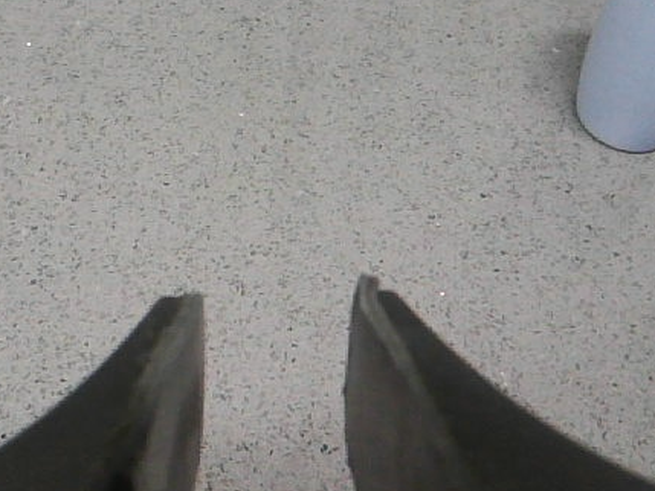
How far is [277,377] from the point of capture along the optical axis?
1.097ft

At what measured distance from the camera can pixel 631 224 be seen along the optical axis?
1.292ft

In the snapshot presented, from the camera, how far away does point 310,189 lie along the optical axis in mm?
387

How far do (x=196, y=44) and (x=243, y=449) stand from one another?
0.237 meters

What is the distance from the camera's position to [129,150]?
38.9 cm

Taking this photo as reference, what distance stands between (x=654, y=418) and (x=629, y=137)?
0.476 feet

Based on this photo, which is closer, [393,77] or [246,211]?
[246,211]

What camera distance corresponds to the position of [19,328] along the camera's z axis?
1.097 ft

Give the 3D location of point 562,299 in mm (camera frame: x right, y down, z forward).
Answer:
(110, 25, 368)

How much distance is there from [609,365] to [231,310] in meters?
0.171

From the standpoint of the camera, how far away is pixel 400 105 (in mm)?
422

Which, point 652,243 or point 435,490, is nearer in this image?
point 435,490

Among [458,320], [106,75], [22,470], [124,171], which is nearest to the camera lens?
[22,470]

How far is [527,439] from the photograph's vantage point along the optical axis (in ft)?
0.260

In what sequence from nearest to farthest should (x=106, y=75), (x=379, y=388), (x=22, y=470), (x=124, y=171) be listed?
(x=22, y=470)
(x=379, y=388)
(x=124, y=171)
(x=106, y=75)

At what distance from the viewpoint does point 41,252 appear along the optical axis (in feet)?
1.163

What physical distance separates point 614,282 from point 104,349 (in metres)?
0.241

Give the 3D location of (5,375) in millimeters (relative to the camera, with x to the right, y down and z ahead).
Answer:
(-139, 56, 323)

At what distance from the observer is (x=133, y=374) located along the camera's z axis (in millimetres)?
91

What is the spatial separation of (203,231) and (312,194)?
59 mm

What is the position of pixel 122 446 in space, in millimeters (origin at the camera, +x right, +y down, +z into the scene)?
(-20, 20, 76)

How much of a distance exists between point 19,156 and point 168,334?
31.7 centimetres

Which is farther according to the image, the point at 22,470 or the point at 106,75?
the point at 106,75
